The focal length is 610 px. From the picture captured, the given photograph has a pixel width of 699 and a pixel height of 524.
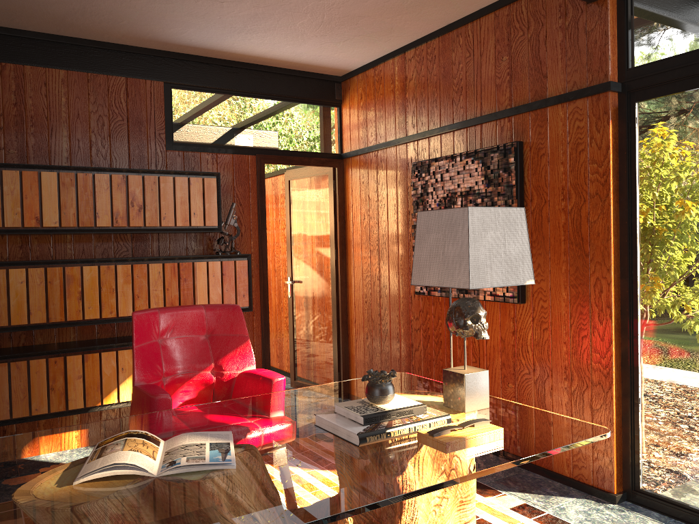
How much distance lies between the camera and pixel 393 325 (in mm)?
4320

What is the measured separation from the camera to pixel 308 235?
512 cm

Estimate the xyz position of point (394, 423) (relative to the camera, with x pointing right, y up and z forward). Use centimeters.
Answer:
(14, -52, 194)

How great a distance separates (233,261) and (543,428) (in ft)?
8.28

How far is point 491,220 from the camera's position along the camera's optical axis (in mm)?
2072

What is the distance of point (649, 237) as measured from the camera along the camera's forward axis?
275 cm

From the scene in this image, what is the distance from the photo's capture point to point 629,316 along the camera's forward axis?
283 cm

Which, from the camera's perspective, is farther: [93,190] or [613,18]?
[93,190]

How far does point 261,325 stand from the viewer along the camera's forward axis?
445cm

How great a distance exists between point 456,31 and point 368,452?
2.77 meters

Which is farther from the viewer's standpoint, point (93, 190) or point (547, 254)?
point (93, 190)

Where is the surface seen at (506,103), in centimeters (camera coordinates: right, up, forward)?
(87, 88, 334)

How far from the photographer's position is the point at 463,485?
214 centimetres

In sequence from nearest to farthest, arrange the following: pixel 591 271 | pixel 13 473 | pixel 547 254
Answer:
1. pixel 13 473
2. pixel 591 271
3. pixel 547 254

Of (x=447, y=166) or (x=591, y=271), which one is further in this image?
(x=447, y=166)

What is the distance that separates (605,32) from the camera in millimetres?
2812

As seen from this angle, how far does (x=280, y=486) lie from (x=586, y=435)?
3.20 ft

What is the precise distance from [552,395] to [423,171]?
1.57 meters

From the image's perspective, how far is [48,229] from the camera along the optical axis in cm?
344

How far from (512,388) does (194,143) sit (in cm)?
264

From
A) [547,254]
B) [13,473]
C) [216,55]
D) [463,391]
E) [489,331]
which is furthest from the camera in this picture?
[216,55]

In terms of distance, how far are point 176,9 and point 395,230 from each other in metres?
1.96

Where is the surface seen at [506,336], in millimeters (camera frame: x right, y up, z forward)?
(882, -421, 3408)
